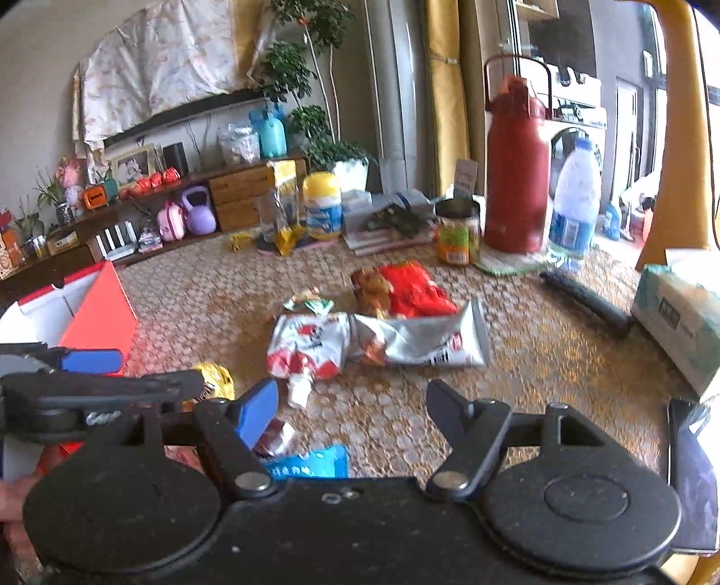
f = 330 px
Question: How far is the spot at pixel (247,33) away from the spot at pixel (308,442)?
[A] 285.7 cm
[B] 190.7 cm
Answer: [B] 190.7 cm

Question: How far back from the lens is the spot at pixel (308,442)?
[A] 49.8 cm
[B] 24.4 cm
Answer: [B] 24.4 cm

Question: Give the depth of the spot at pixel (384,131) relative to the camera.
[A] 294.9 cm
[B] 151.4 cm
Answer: [B] 151.4 cm

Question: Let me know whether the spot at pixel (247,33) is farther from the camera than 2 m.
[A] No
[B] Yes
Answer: [A] No

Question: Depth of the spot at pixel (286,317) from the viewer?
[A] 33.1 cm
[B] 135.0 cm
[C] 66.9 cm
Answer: [A] 33.1 cm

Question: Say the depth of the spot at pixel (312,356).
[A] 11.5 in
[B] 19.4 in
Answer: [A] 11.5 in

